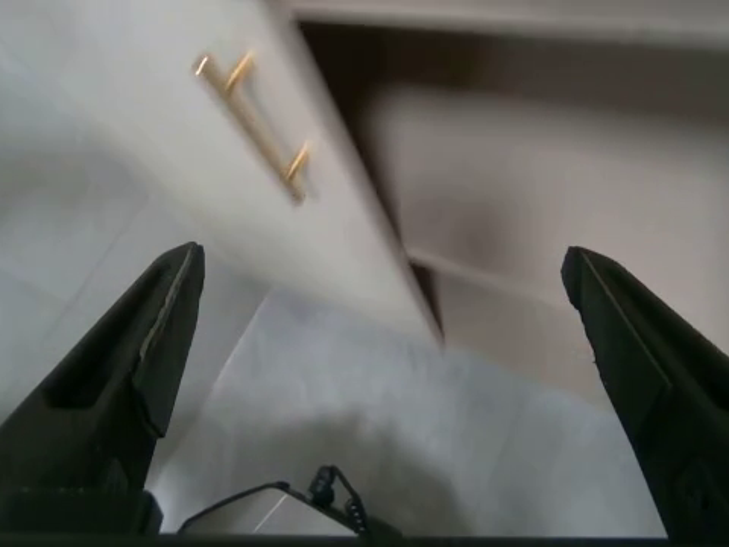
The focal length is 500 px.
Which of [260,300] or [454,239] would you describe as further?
[260,300]

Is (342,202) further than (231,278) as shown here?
No

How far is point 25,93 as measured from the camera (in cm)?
55.6

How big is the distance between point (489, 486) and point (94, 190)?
719 millimetres

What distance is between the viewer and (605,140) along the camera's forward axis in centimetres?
52.5

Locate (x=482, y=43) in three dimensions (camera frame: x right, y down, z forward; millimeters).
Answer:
(148, -291, 631)

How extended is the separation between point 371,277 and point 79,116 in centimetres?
40.4

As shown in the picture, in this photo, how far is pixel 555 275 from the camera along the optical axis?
47.6 centimetres

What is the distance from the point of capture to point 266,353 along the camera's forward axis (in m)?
0.995

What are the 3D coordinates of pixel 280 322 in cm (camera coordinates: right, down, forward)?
(-17.3, 10.1, 101.6)

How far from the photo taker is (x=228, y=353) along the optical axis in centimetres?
100.3

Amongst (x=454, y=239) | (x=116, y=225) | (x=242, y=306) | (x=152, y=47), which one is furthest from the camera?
(x=242, y=306)

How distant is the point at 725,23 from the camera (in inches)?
6.69

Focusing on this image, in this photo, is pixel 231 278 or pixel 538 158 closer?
pixel 538 158

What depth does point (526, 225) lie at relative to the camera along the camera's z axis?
0.508m

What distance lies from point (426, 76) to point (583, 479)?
0.610m

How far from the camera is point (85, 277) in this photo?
0.694m

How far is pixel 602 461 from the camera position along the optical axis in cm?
73.5

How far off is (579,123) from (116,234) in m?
0.626

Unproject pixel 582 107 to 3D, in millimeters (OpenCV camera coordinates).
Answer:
(239, -183, 551)

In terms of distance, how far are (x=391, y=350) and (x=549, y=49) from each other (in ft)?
1.789

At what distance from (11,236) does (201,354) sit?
1.371 feet

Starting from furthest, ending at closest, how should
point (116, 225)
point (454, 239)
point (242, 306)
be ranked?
point (242, 306), point (116, 225), point (454, 239)
